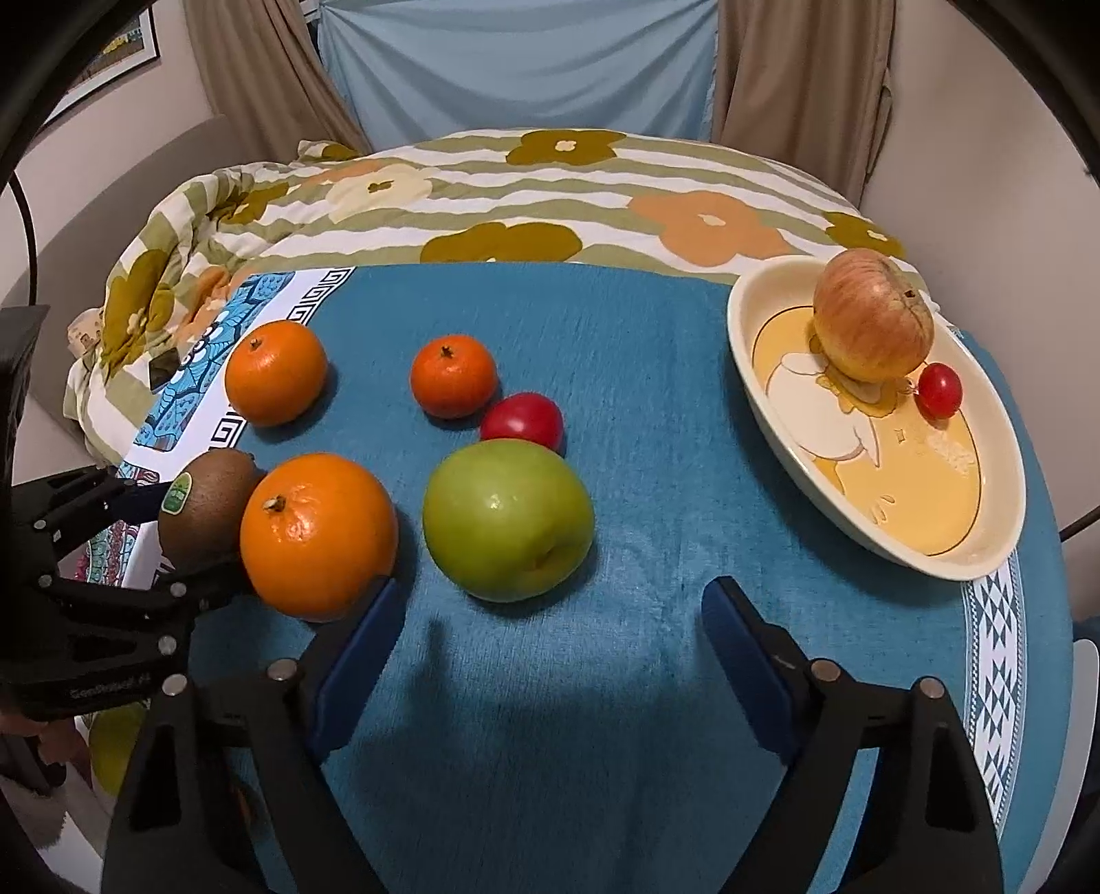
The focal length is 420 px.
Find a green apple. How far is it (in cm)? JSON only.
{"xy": [509, 522], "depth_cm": 11.0}
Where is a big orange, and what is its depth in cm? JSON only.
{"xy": [318, 526], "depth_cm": 11.3}
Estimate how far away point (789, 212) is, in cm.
64.2
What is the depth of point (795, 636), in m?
0.13
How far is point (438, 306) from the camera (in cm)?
23.2
